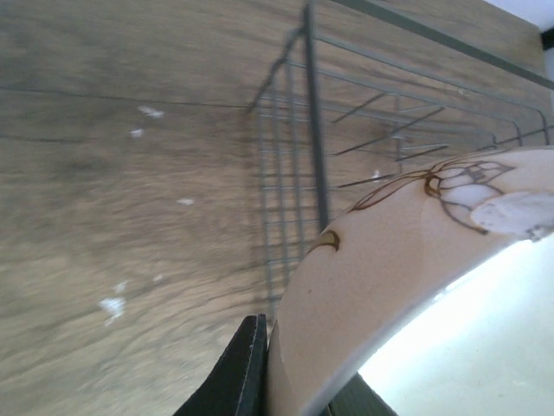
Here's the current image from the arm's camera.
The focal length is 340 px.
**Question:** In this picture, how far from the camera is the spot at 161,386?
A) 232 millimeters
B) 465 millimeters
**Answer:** A

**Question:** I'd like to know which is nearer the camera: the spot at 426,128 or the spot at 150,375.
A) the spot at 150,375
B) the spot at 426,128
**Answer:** A

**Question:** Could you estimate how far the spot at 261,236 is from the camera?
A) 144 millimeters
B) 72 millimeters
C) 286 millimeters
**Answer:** C

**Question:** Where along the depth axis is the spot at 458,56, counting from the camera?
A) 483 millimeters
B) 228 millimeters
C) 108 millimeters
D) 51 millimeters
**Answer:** A

